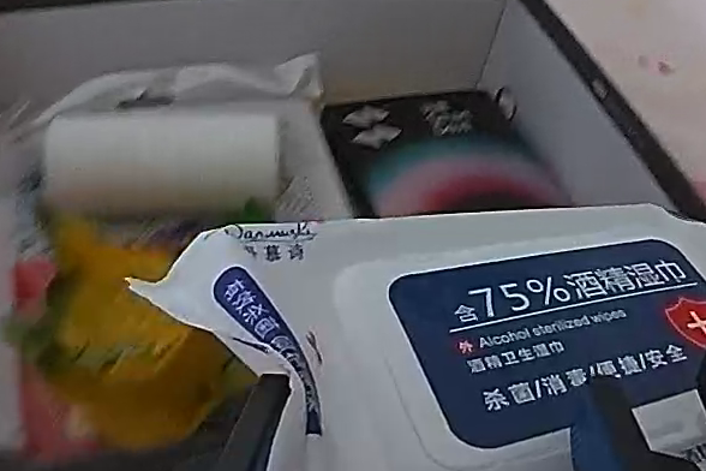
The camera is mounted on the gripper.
How far away does the blue label located at (507,341) sit from the point where this was shot? Tell me briefly.
Answer:
The depth is 137 millimeters.
Tell me how far into the scene the black cardboard box located at (387,31) sits, measured from the camera. Tell me briefly.
Answer:
Its depth is about 396 millimeters.
For a two-finger grasp, how wide is the white paper roll located at (113,162)? Tell me briefly.
Answer:
Just about 44 millimeters.
